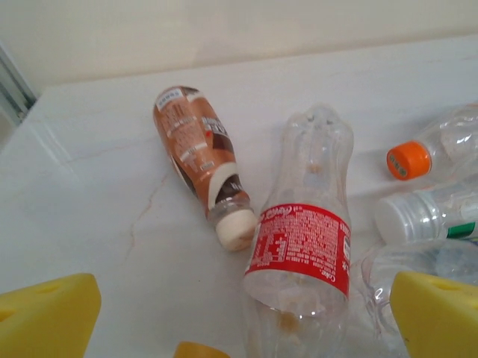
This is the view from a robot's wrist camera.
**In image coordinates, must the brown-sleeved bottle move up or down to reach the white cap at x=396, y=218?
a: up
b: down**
b

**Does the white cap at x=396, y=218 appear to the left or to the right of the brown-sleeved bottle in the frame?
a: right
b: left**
a

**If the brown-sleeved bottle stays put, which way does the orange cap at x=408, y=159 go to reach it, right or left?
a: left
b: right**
a

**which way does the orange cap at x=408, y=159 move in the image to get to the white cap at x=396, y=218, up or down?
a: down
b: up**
a

